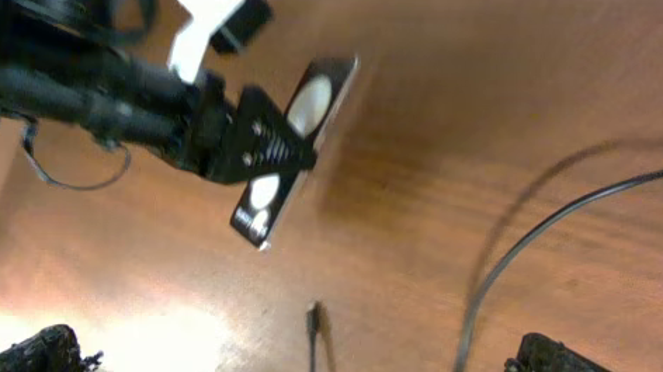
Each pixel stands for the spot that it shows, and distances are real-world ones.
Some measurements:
[INFO] line length the spot at (559, 204) to the spot at (490, 256): 5.6 cm
[INFO] the spot at (514, 346) range from camera: 30.3 cm
[INFO] depth at the spot at (559, 204): 31.3 cm
